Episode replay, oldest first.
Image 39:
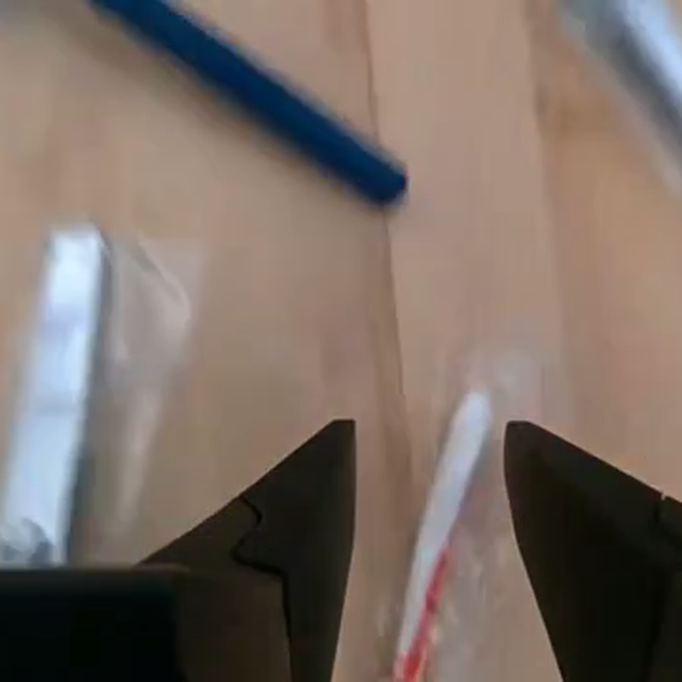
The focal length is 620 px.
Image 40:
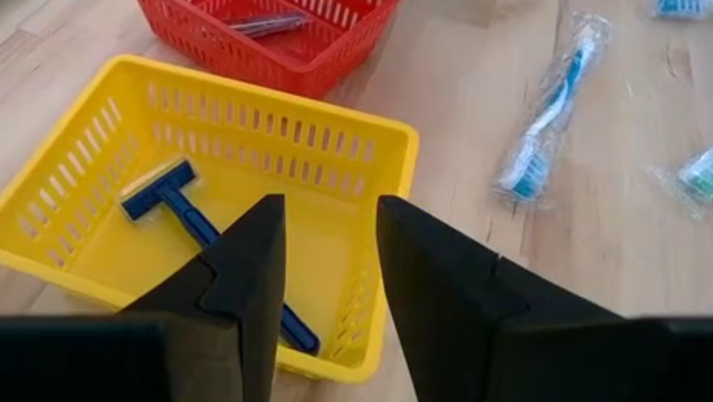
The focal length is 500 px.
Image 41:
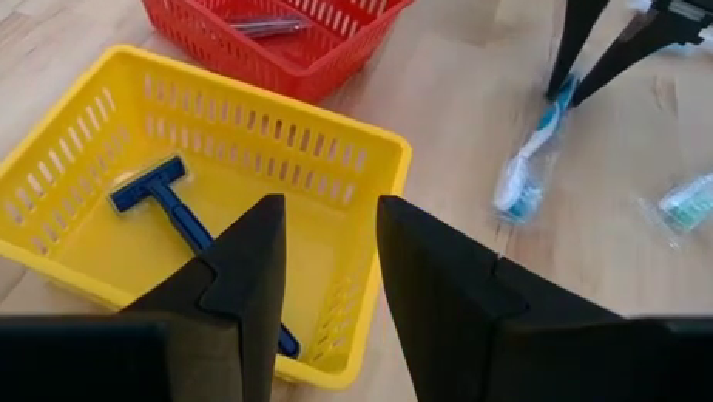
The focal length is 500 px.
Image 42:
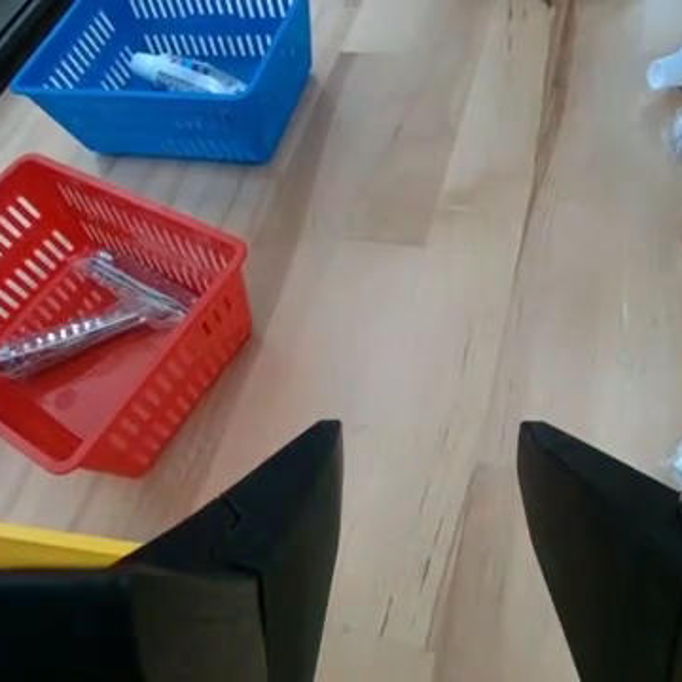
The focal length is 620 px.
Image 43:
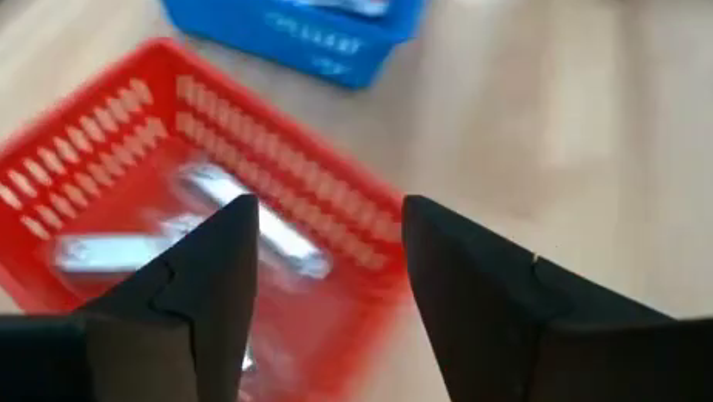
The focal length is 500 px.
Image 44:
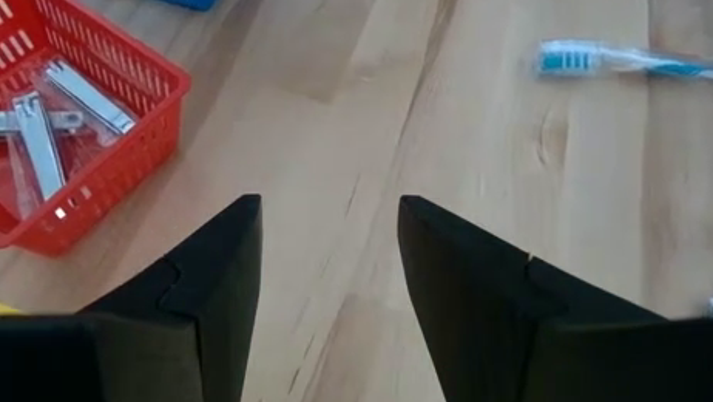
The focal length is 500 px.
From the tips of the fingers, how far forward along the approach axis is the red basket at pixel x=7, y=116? Looks like 16.6 centimetres.
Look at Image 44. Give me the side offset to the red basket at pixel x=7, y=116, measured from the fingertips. Close to 16.7 centimetres to the left.
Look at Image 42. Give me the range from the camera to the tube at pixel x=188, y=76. Around 37.3 centimetres.
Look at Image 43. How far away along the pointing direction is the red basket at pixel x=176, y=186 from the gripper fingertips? I'd say 11.7 centimetres.
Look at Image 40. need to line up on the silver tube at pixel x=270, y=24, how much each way 2.3 centimetres to the left and 1.0 centimetres up, roughly.
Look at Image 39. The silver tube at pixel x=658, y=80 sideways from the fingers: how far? 7.0 centimetres to the right, approximately.
